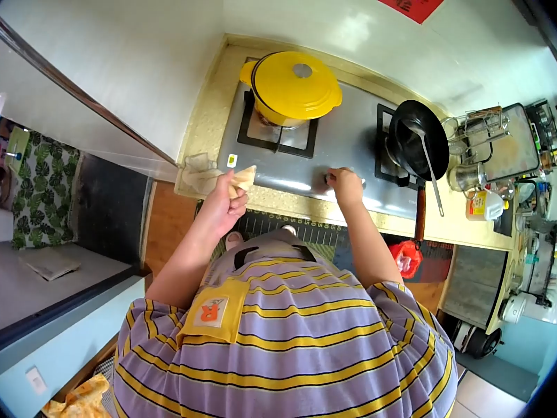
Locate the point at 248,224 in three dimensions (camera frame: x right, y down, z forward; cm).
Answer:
(-20.3, 10.8, 143.6)

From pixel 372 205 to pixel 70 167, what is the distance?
201.7cm

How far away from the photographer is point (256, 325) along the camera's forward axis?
227mm

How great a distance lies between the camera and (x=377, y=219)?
674 mm

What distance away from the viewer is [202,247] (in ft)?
1.199

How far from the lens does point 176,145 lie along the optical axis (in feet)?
1.716

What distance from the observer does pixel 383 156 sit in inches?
26.45

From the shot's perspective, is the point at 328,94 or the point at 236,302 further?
the point at 328,94

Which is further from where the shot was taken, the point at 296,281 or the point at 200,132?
the point at 200,132

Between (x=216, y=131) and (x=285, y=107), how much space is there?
0.259 meters

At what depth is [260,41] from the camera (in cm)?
53.1

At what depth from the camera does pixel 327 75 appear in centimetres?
43.5

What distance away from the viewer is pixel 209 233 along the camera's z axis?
368 mm

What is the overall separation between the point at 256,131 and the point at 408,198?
57.4 centimetres

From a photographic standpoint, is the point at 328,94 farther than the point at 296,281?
Yes

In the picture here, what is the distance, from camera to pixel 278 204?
24.40 inches

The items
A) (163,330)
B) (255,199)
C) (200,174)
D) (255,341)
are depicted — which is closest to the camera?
(255,341)

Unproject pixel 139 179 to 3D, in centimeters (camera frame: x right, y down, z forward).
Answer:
(-100.5, -20.7, 132.3)

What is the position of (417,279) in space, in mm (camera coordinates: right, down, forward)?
(1393, 708, 1735)

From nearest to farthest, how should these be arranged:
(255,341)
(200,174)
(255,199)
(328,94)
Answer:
(255,341), (328,94), (200,174), (255,199)

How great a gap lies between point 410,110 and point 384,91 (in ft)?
0.486

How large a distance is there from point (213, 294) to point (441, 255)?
2.322 m

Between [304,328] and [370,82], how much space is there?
0.808 m
